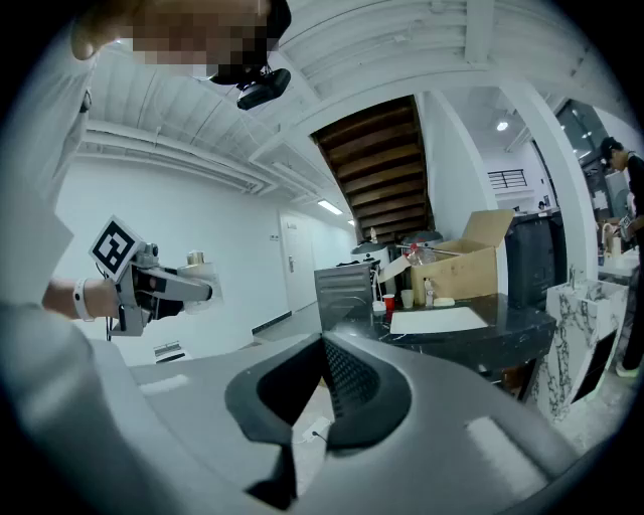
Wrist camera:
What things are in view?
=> In view are an open cardboard box, cups, a bottle, a dark table, a wooden staircase, a white door, a marbled white stand, a device with a square marker, and people.
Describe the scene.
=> This is a wide fisheye view of a white-walled indoor space with exposed ceiling beams and the underside of a wooden staircase. A dark, glossy table holds various items, and a person wearing dark clothes stands at the far right. At the left, an arm with a white wristband is by a device bearing a black-and-white square marker.
What's the distance to the red cup at x=389, y=301 from the camera position in m?
=> approximately 0.88 metres
Camera-to-pixel x=227, y=136 range in m?
=> approximately 1.41 metres
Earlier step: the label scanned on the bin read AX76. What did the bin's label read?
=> AX76
What's the depth of pixel x=221, y=348 in this frame in m?
=> approximately 1.59 metres
